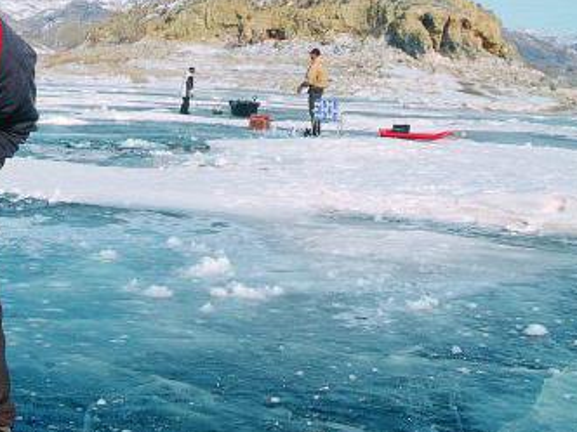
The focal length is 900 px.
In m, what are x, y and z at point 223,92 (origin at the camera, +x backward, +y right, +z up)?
(-48.48, -3.52, 6.63)

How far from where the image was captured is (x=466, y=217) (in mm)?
9257

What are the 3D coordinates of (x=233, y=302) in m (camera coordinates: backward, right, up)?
(-5.41, -0.33, -0.52)

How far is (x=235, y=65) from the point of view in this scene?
70031 millimetres

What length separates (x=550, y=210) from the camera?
9.59 metres

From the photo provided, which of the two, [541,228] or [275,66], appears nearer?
[541,228]

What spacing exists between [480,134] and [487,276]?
18653 mm

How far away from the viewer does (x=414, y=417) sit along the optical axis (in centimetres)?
382

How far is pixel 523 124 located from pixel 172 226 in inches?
1105

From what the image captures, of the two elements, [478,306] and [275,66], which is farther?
[275,66]

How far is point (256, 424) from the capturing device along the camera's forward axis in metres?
3.59

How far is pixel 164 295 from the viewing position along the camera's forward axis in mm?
5422

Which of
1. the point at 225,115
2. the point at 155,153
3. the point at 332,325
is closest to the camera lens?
the point at 332,325

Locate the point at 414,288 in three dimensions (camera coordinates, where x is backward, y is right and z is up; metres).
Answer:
(-6.07, 0.82, -0.48)

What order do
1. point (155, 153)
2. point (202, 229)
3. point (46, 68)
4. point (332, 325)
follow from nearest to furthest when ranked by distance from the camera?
point (332, 325) < point (202, 229) < point (155, 153) < point (46, 68)

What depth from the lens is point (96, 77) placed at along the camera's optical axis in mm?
60583

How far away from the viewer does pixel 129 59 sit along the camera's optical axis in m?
70.4

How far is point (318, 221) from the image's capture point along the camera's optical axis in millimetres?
8557

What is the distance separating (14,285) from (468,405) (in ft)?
9.31

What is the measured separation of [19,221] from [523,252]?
422cm

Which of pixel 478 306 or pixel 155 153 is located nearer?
pixel 478 306

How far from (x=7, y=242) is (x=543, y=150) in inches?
587

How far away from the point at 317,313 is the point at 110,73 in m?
59.3
